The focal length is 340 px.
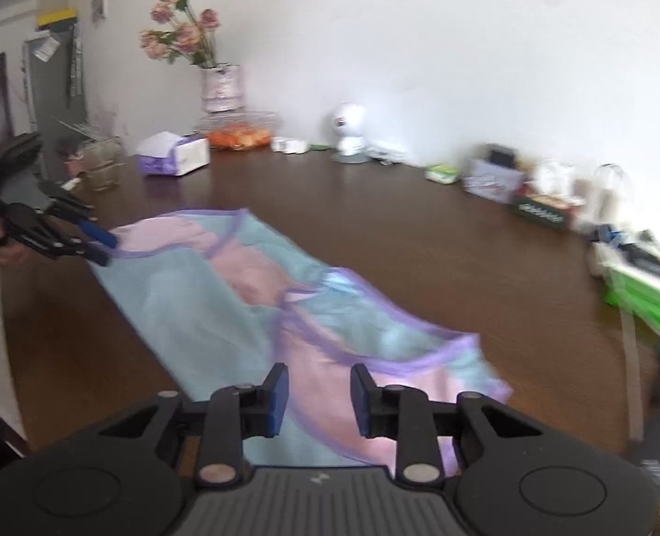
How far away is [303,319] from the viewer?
11.66 inches

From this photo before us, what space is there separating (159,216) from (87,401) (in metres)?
0.354

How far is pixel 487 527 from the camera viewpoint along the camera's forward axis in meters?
0.038

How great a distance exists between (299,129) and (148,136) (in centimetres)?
120.6

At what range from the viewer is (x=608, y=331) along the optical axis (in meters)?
0.284

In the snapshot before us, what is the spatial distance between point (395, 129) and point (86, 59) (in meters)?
2.908

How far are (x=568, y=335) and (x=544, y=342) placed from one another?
37 mm

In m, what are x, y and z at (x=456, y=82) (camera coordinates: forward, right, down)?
(0.598, 0.257, -0.379)

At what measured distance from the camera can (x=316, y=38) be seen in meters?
0.751

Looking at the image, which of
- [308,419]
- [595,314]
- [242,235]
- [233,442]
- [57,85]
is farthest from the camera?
[57,85]

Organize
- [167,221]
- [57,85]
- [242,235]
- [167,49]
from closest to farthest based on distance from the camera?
[242,235], [167,221], [167,49], [57,85]

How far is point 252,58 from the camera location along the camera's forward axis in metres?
0.910

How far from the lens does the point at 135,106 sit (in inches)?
63.46

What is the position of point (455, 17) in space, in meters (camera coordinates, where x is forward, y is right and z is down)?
(0.524, 0.252, -0.504)

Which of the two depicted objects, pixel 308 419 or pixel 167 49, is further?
pixel 167 49

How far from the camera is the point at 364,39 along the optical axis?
2.215 ft

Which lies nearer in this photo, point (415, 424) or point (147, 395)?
point (415, 424)

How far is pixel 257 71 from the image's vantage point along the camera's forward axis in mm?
923

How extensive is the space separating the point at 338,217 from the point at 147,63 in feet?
5.303

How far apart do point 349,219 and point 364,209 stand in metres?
0.048

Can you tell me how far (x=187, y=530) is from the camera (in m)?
0.037

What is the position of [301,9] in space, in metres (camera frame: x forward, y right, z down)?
(0.728, -0.069, -0.686)

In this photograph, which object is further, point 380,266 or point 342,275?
point 380,266
